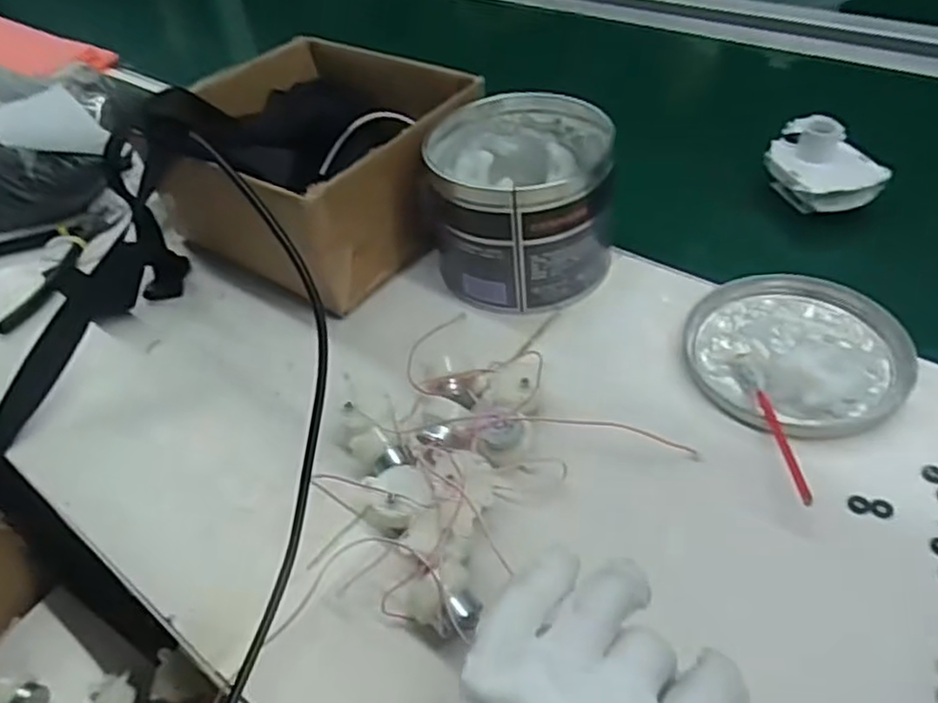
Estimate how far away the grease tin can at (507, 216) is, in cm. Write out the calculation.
Opposite edges: (520, 91), (520, 313)
Real size ~ 15.9 cm
Size in the image = 313 - 91 = 222 px
Focal length ~ 700 px
Depth = focal length * real size / size in the image = 700 * 15.9 / 222 = 50.1 cm
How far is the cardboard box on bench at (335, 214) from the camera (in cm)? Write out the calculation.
Opposite edges: (180, 158), (426, 248)
Real size ~ 21.0 cm
Size in the image = sqrt((426 - 180)**2 + (248 - 158)**2) = 262 px
Depth = focal length * real size / size in the image = 700 * 21.0 / 262 = 56.1 cm
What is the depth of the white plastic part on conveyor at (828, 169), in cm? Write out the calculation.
Opposite edges: (783, 127), (867, 205)
Real size ~ 8.9 cm
Size in the image = sqrt((867 - 783)**2 + (205 - 127)**2) = 115 px
Depth = focal length * real size / size in the image = 700 * 8.9 / 115 = 54.2 cm
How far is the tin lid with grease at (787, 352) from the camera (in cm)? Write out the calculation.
Opposite edges: (682, 355), (917, 355)
Real size ~ 14.6 cm
Size in the image = 917 - 682 = 235 px
Depth = focal length * real size / size in the image = 700 * 14.6 / 235 = 43.5 cm
